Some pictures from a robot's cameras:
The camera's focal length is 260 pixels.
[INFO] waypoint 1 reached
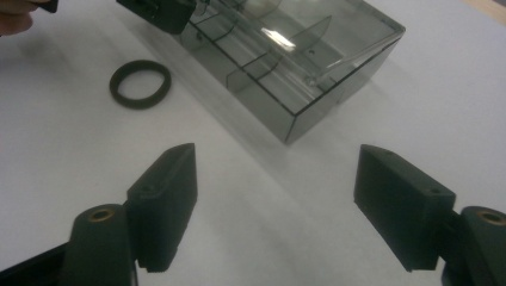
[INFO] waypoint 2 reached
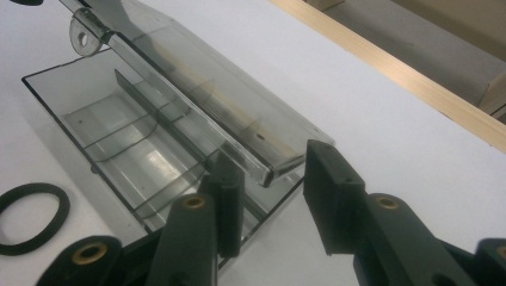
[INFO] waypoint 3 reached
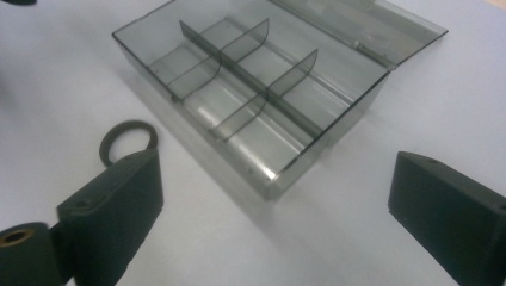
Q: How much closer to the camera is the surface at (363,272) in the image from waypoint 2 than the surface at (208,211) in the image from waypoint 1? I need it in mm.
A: 94 millimeters.
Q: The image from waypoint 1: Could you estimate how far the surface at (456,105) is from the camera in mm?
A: ~229 millimeters.
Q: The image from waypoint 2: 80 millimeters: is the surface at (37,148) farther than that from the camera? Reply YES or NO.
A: YES.
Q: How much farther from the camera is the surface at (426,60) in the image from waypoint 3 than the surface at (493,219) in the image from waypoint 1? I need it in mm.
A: 180 millimeters.
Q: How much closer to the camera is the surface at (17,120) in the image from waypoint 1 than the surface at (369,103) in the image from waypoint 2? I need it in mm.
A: 115 millimeters.
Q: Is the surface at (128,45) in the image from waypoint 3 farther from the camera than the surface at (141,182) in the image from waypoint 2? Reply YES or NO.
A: YES.
